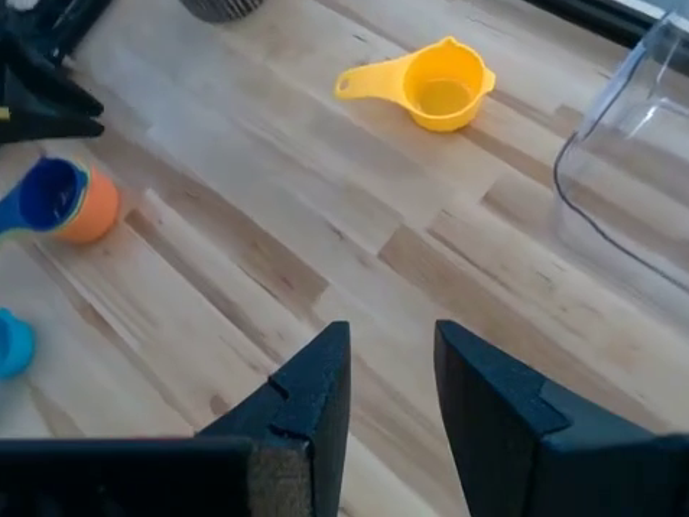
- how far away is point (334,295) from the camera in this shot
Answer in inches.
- I'd estimate 16.7 in.
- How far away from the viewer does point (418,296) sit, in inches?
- Roughly 15.9 in.
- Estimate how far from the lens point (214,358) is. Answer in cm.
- Its depth is about 44.2 cm.
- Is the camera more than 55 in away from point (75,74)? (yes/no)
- no
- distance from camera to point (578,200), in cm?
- Its depth is about 38.2 cm.
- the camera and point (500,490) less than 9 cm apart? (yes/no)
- yes
